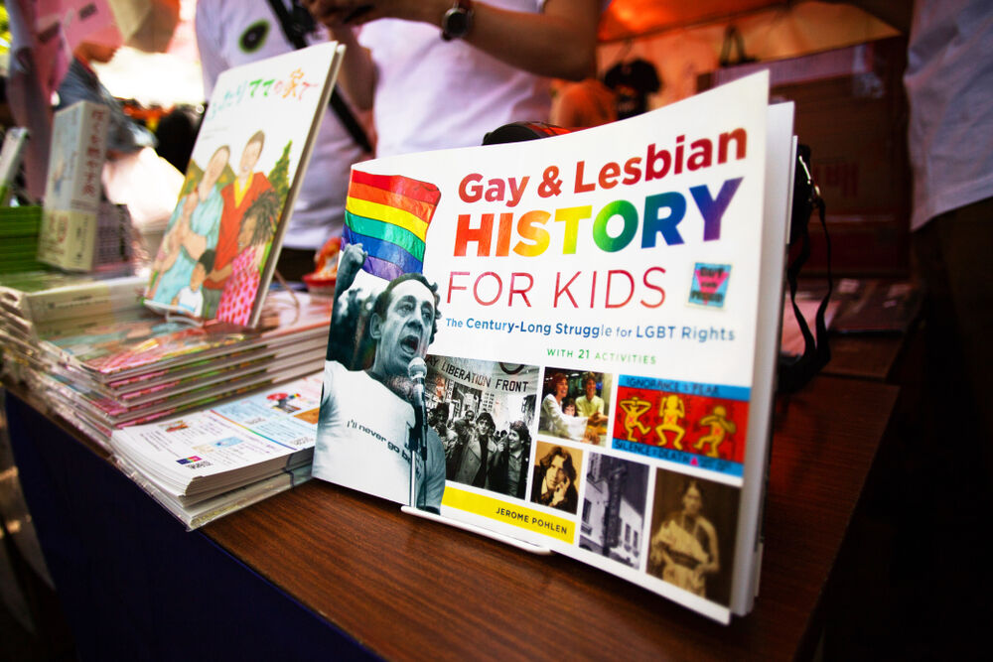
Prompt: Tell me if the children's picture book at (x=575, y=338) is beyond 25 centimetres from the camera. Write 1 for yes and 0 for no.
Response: 1

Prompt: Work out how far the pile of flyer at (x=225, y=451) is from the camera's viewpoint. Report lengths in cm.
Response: 43

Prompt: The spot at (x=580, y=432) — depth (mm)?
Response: 324

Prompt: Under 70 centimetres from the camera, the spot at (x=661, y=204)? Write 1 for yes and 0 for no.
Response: 1

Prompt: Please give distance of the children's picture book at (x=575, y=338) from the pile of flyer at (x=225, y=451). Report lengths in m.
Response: 0.27

